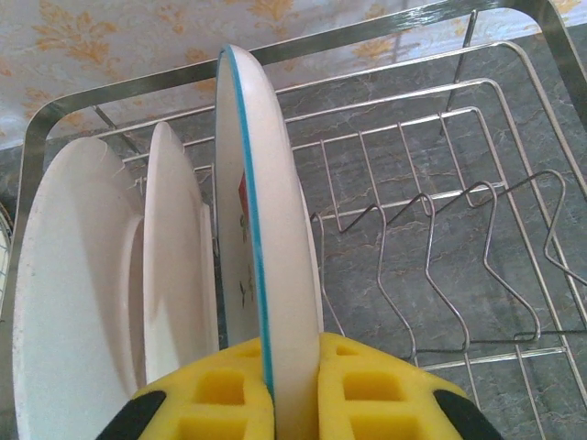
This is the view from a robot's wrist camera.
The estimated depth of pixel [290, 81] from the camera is thirty-two centimetres.
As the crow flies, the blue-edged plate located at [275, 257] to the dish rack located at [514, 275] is twenty-four centimetres.
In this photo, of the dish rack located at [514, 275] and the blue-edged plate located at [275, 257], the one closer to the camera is the blue-edged plate.
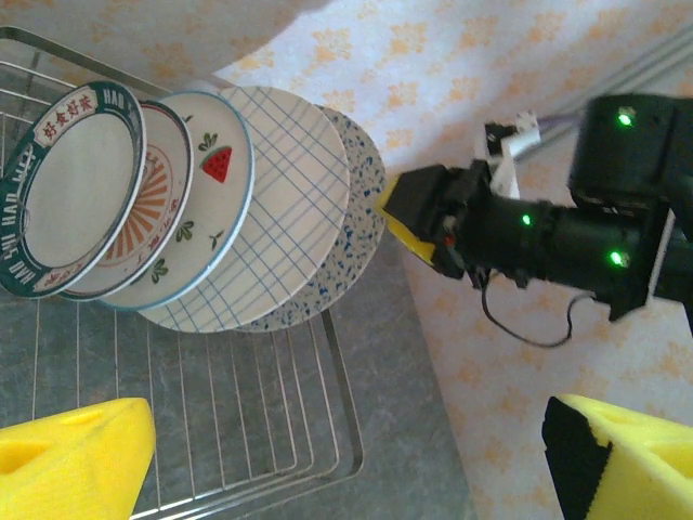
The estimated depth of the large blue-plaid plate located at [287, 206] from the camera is thirty-nine centimetres.
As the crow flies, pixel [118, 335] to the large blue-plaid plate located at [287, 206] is twenty-one centimetres.
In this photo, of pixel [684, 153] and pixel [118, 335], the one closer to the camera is pixel [684, 153].
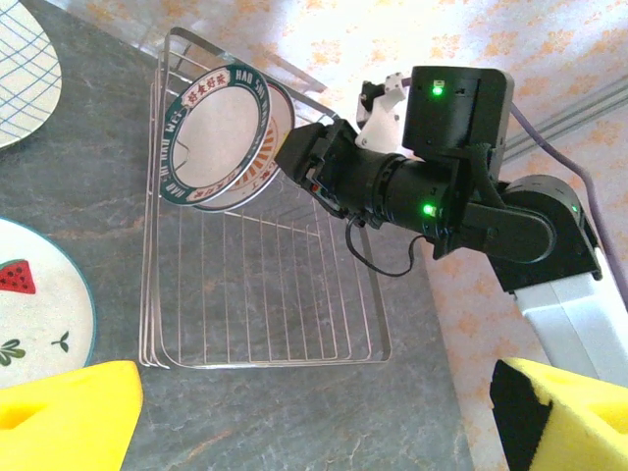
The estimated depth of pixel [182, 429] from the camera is forty centimetres.
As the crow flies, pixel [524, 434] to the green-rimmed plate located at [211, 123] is forty-five centimetres.
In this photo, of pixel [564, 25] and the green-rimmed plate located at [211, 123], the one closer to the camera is the green-rimmed plate located at [211, 123].
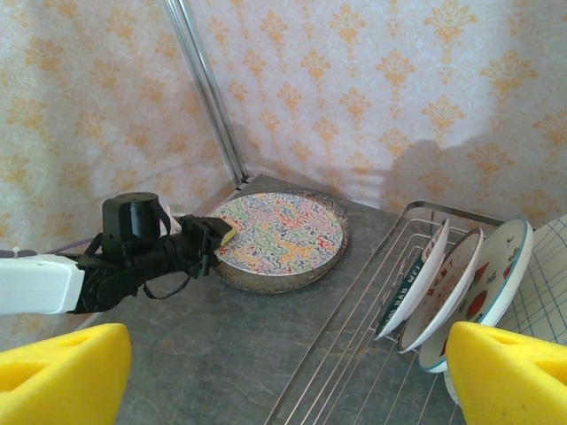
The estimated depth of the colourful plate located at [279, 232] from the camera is sixty-six centimetres.
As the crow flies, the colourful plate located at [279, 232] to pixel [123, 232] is thirty centimetres.
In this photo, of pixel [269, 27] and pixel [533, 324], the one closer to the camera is pixel [533, 324].
